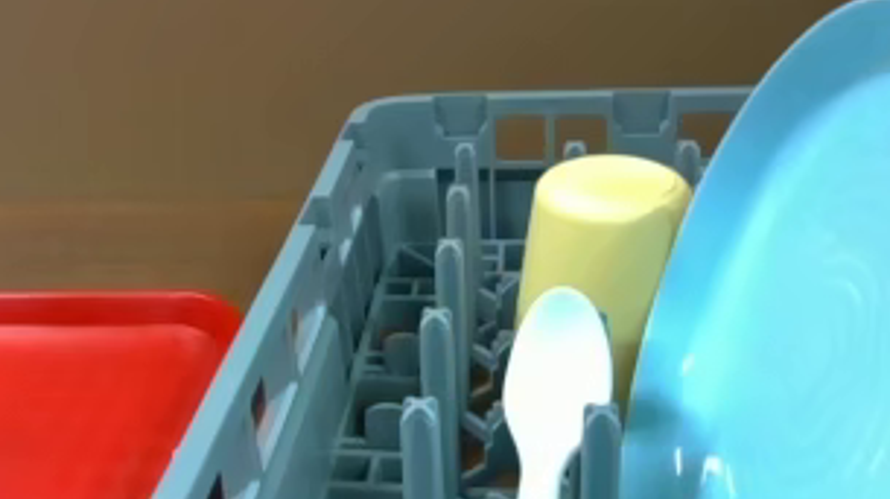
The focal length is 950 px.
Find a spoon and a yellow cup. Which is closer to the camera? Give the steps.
Spoon: pixel (561, 342), depth ≈ 28.8 cm
Yellow cup: pixel (608, 196), depth ≈ 32.5 cm
Comparison: 28.8 < 32.5
Closer to the camera: spoon
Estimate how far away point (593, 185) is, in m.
0.33
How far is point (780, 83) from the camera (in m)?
0.28
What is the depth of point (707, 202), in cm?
31.3
